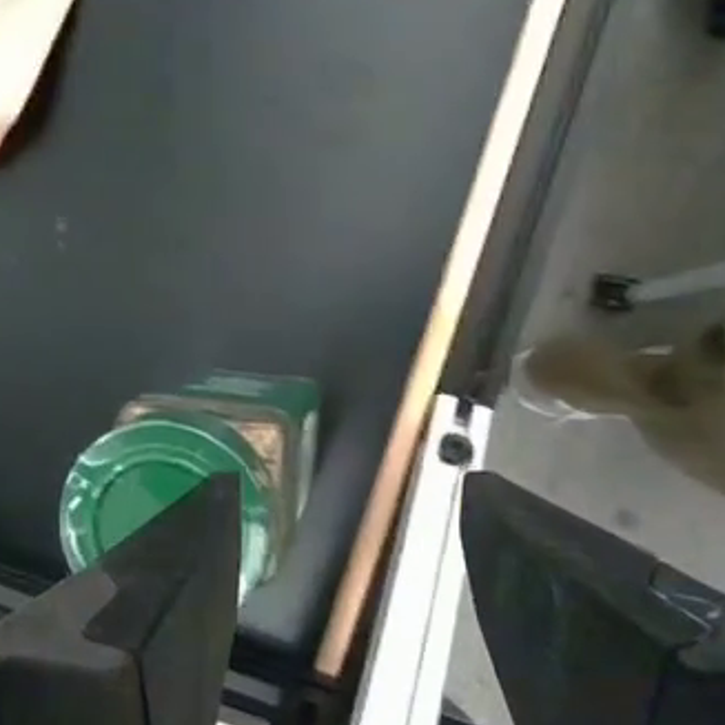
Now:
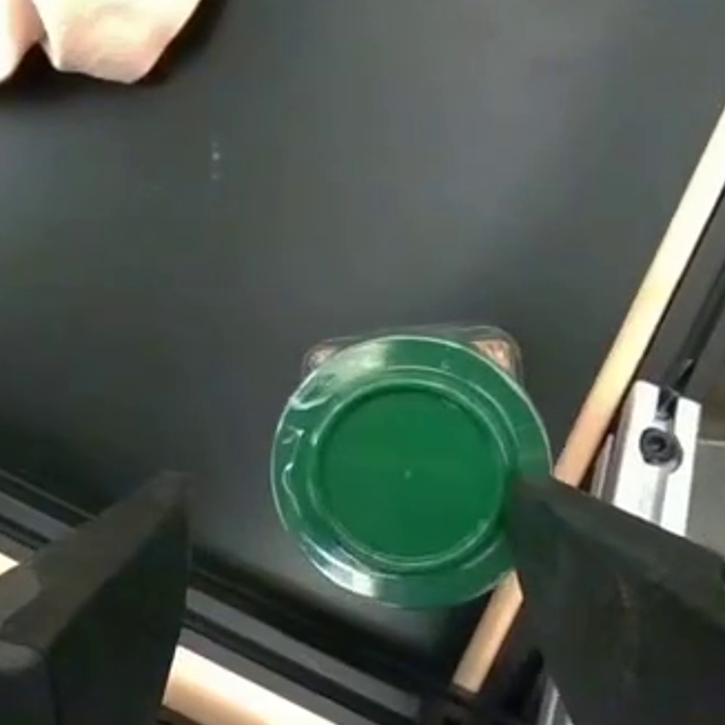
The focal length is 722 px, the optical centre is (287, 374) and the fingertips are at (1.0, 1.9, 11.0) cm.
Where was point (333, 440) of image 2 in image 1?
[108, 491]
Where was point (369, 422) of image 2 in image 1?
[133, 480]
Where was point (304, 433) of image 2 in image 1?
[89, 484]
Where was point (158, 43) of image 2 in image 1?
out of view
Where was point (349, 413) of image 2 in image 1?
[121, 474]
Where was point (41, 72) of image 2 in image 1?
out of view
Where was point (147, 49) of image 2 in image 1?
out of view
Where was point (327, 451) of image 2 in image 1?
[103, 499]
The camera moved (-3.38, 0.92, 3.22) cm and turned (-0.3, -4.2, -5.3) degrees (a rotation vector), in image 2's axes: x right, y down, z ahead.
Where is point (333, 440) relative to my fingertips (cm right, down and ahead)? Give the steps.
In image 1: (108, 491)
Lens distortion: small
With the camera's turn undone = (108, 491) rotated by (0.3, 4.2, 5.3) degrees = (154, 471)
Shift in x = 154 - 333 = -179 px
Pixels from centre = 154 - 287 = -133 px
Depth = (focal length * move right - pixels from centre * move ahead) / shift = (722 * (-3.38) - (-133) * 3.22) / (-179) = (-2440.36 - (-428.26)) / (-179) = -2012.1 / (-179) = 11.2 cm
Right of the camera = (x - centre x) * depth / focal length = (333 - 287) * 11.2 / 722 = 0.7 cm
Down from the camera = (y - centre y) * depth / focal length = (440 - 374) * 11.2 / 722 = 1.0 cm
Offset = (right, down, depth) - fingertips = (0.7, 1.0, 11.2) - (1.0, 1.9, 11.0) = (-0.3, -0.9, 0.2) cm
Between the fingers? maybe
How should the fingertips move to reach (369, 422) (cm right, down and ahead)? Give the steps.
In image 1: (133, 480)
Lens distortion: small
With the camera's turn undone = (133, 480) rotated by (0.3, 4.2, 5.3) degrees = (179, 463)
Shift in x = 179 - 369 = -190 px
Pixels from centre = 179 - 287 = -108 px
Depth = (focal length * move right - pixels from centre * move ahead) / shift = (722 * (-3.38) - (-108) * 3.22) / (-190) = (-2440.36 - (-347.76)) / (-190) = -2092.6 / (-190) = 11.0 cm
Right of the camera = (x - centre x) * depth / focal length = (369 - 287) * 11.0 / 722 = 1.2 cm
Down from the camera = (y - centre y) * depth / focal length = (422 - 374) * 11.0 / 722 = 0.7 cm
Offset = (right, down, depth) - fingertips = (1.2, 0.7, 11.0) - (1.0, 1.9, 11.0) = (0.2, -1.2, 0.0) cm
Between the fingers? maybe
